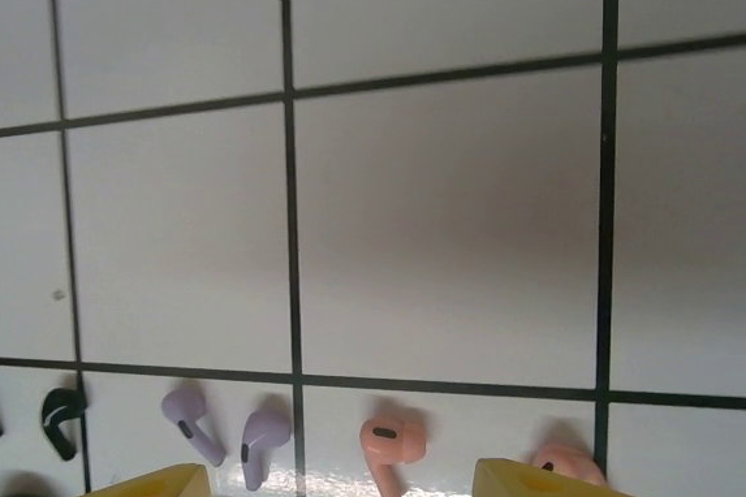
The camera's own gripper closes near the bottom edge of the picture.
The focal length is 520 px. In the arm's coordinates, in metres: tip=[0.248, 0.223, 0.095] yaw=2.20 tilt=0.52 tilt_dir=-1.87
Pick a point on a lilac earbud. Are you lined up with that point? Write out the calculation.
Lilac earbud: at (267, 429)
Where the gripper would land: (419, 385)
Offset right in the image ≈ -0.053 m
Offset up in the image ≈ -0.018 m
Image right, in the arm's axes = (cos(yaw), sin(yaw)) = (cos(2.20), sin(2.20)) = (-0.589, 0.808)
Image up, in the arm's axes = (-sin(yaw), cos(yaw)) = (-0.808, -0.589)
Move = offset right × image right + offset up × image up = -0.053 × (-0.589, 0.808) + (-0.018) × (-0.808, -0.589) = (0.046, -0.032) m
Goal = tip + move = (0.248, 0.223) + (0.046, -0.032) = (0.294, 0.191) m
Distance to move = √(0.046² + (-0.032)²) = 0.056 m
Lined up (within 0.02 m)? 0.056 ≥ 0.02, so no
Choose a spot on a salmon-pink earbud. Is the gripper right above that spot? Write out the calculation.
Salmon-pink earbud: at (391, 441)
Where the gripper would land: (419, 385)
Offset right in the image ≈ -0.007 m
Offset up in the image ≈ -0.017 m
Image right, in the arm's axes = (cos(yaw), sin(yaw)) = (cos(2.20), sin(2.20)) = (-0.589, 0.808)
Image up, in the arm's axes = (-sin(yaw), cos(yaw)) = (-0.808, -0.589)
Move = offset right × image right + offset up × image up = -0.007 × (-0.589, 0.808) + (-0.017) × (-0.808, -0.589) = (0.018, 0.004) m
Goal = tip + move = (0.248, 0.223) + (0.018, 0.004) = (0.266, 0.227) m
Distance to move = √(0.018² + 0.004²) = 0.018 m
Lined up (within 0.02 m)? 0.018 < 0.02, so yes
